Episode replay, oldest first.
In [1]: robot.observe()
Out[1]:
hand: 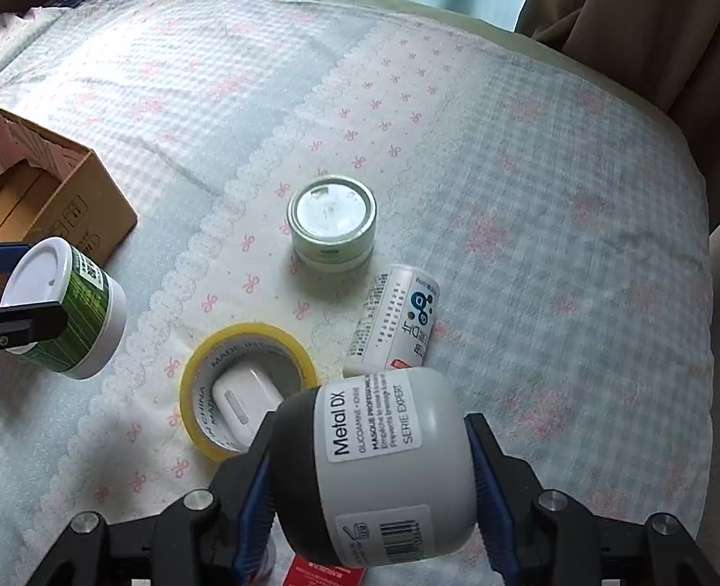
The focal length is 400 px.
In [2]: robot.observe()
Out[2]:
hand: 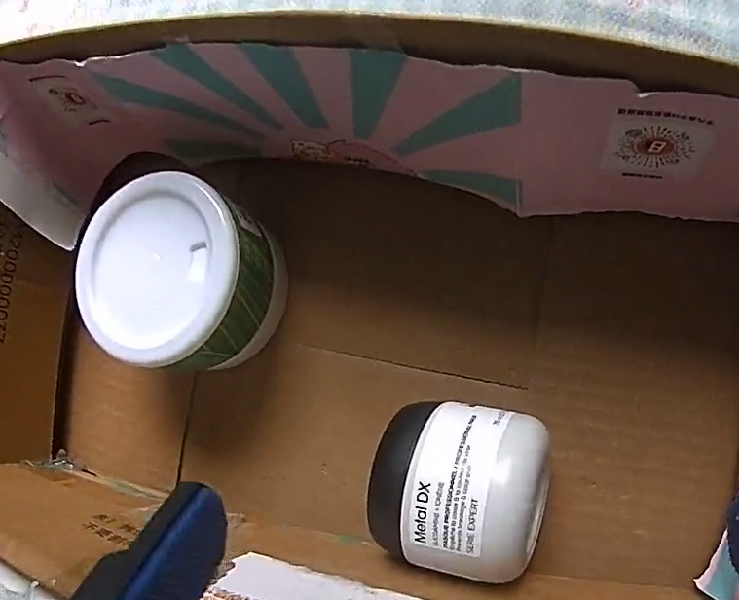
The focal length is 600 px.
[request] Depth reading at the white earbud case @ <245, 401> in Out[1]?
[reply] ~0.258 m.
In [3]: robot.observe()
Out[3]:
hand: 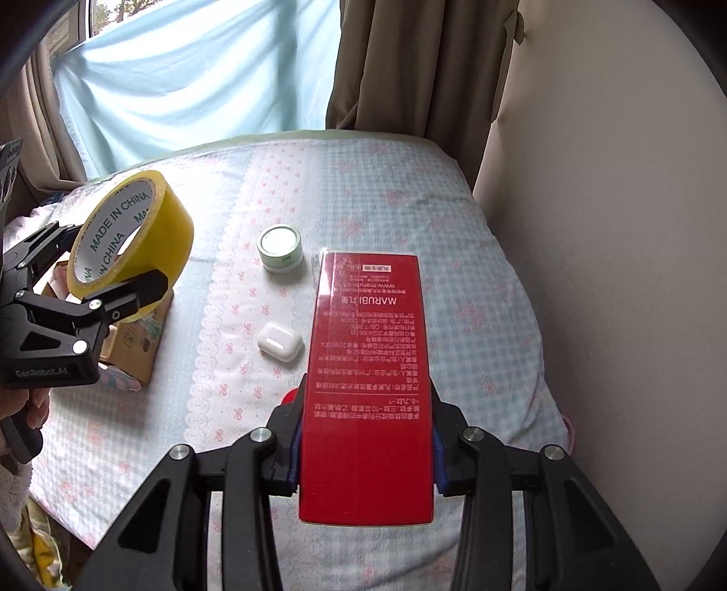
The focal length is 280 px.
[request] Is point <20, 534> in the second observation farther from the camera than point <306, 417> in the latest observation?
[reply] Yes.
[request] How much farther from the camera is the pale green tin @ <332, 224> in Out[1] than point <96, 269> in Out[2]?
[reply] 0.089 m.
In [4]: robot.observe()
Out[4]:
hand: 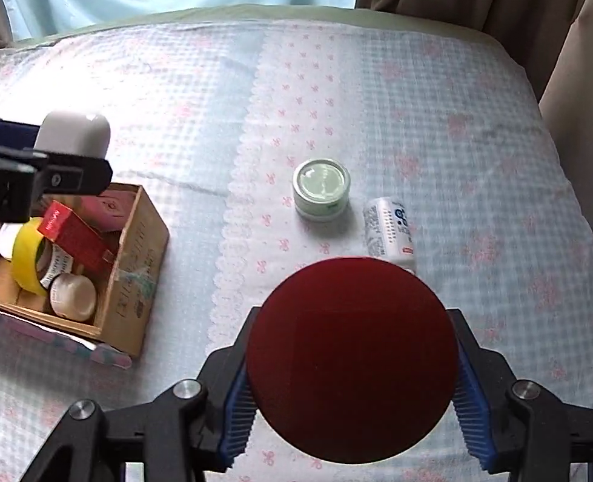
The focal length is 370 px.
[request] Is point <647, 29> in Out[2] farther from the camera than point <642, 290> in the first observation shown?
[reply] No.
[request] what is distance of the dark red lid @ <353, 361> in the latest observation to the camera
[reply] ~0.086 m.
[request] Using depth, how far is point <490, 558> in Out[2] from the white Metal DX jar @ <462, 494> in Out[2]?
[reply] ~0.022 m.
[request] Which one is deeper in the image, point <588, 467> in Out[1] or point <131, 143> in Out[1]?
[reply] Point <131, 143> in Out[1].
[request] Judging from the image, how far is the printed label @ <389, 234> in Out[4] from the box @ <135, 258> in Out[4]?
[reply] ~0.272 m.
